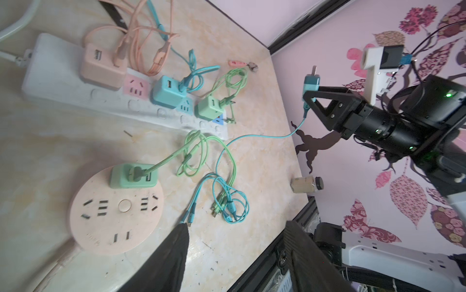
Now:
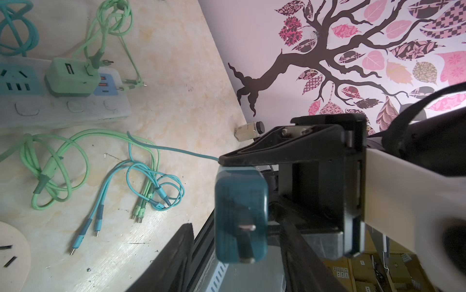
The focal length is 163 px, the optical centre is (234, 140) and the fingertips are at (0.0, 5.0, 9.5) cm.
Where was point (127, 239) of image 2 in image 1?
[202, 236]
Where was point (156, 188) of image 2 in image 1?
[229, 202]
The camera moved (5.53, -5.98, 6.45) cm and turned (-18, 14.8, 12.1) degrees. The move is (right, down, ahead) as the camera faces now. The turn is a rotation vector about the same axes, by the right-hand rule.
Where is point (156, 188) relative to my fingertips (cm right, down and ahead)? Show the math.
Same point in image 1: (229, 202)
Lens distortion: small
Corrected for the turn = (229, 202) rotated by (18, -14.8, -12.1) degrees = (195, 153)
Shift in x = 195 - 156 = 39 px
Pixels from centre = 195 - 234 = -39 px
Depth = (focal length * move right - pixels from centre * move ahead) / shift = (163 * 5.53 - (-39) * 6.45) / 39 = (901.39 - (-251.55)) / 39 = 1152.94 / 39 = 29.6 cm
Right of the camera: about -14.2 cm
Down from the camera: about 8.3 cm
From the fingertips = (right, down, depth) - fingertips = (-14.2, 8.3, 29.6) - (0.0, 5.0, 9.5) = (-14.2, 3.3, 20.1) cm
Would closing now pinch that exact spot? no
